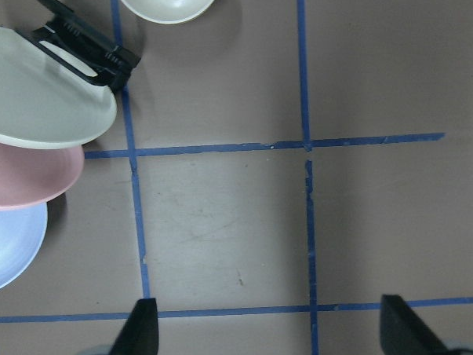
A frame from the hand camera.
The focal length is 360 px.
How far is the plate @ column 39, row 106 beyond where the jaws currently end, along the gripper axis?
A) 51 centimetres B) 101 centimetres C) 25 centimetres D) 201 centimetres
C
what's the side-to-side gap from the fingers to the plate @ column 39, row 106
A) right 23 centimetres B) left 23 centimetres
B
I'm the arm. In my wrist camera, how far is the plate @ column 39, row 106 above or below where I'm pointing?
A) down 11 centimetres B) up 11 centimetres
B
